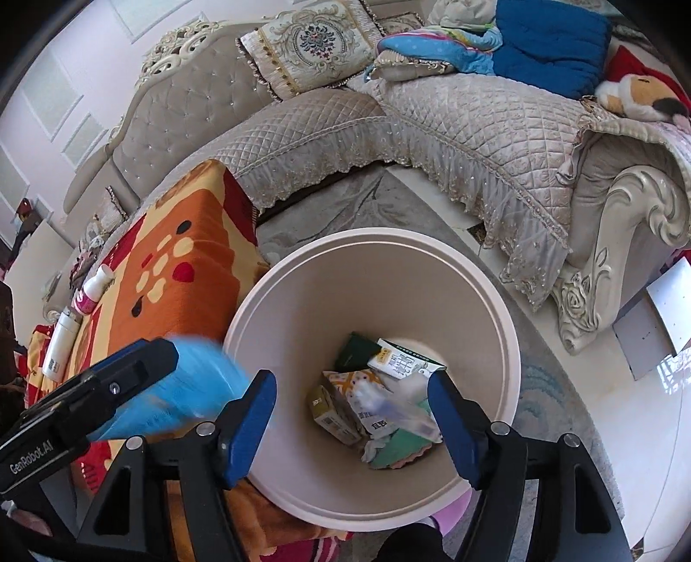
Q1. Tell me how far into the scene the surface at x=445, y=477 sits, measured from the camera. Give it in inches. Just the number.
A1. 6.7

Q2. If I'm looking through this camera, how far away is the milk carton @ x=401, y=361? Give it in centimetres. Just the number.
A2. 40.1

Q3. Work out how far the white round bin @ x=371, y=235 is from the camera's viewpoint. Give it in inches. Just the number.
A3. 10.0

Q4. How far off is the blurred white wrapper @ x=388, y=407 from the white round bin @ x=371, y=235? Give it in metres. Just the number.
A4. 0.216

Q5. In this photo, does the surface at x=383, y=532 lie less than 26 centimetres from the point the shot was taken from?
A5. no

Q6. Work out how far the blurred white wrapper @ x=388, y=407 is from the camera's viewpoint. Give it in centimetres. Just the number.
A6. 32.9

